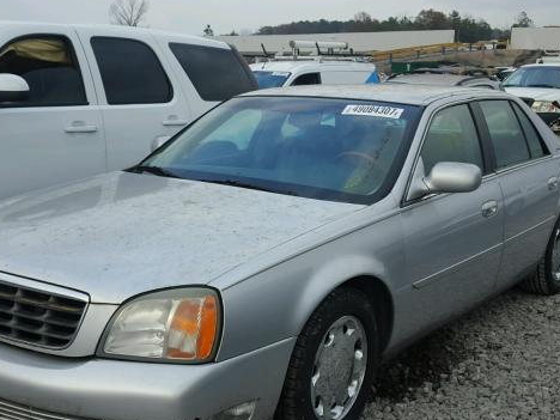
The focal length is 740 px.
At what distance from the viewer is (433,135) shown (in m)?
3.92

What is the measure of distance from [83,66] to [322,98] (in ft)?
6.58

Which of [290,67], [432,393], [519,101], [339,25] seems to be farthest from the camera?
[339,25]

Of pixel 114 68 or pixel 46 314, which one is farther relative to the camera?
pixel 114 68

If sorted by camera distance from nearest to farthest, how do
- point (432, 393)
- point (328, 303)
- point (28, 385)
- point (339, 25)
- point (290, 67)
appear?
point (28, 385) → point (328, 303) → point (432, 393) → point (290, 67) → point (339, 25)

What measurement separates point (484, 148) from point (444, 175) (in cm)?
105

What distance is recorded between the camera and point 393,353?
11.7 feet

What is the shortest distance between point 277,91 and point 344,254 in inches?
69.1

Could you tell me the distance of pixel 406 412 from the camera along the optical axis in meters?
3.53

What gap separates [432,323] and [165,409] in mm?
1840

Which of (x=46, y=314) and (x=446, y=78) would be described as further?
(x=446, y=78)

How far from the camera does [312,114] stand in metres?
4.08

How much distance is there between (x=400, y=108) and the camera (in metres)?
4.00

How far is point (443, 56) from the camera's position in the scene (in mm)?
43677

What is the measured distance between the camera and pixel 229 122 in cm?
436

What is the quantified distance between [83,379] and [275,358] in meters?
0.70

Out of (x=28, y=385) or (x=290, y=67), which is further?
(x=290, y=67)

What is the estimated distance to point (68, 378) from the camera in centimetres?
248

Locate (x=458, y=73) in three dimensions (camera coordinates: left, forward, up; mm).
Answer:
(-3657, 15259, 2791)

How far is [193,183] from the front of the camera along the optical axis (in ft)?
12.2

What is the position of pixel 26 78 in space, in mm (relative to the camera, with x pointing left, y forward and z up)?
(1718, 4978, 894)

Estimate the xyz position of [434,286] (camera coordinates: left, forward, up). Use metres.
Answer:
(-0.77, 3.71, -0.38)

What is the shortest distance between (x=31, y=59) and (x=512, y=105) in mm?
3295
